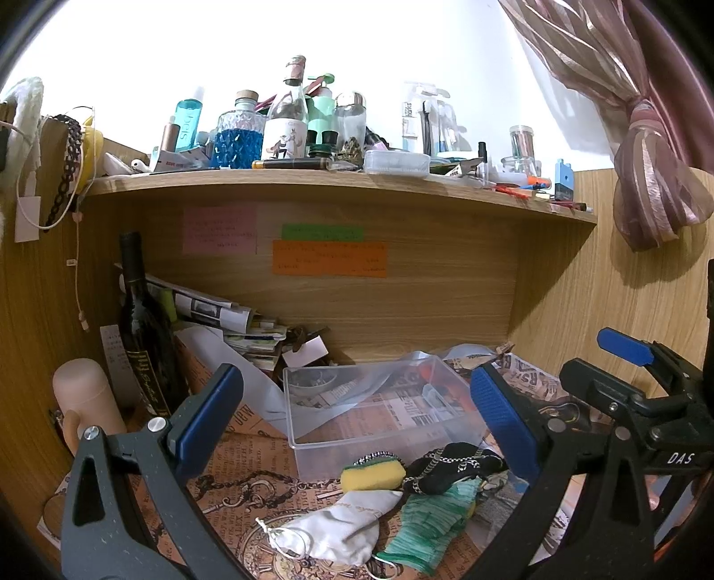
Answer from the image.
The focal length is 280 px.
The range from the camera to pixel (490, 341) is 58.9 cm.
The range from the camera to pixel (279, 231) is 46.2 cm.
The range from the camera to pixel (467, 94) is 47.1 cm.
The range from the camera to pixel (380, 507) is 20.3 cm.
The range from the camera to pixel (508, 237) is 53.6 cm.
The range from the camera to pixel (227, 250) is 45.1 cm.
